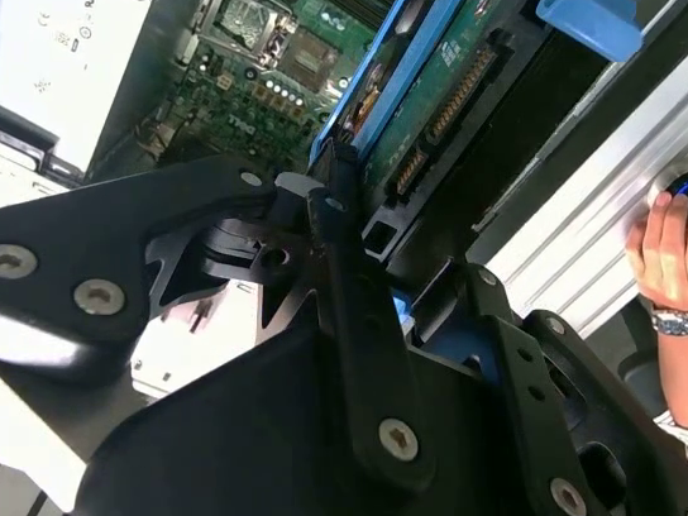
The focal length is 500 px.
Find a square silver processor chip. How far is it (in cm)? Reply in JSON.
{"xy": [309, 60], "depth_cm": 42.5}
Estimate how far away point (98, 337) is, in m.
0.063
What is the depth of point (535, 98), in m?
0.112
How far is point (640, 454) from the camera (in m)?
0.087
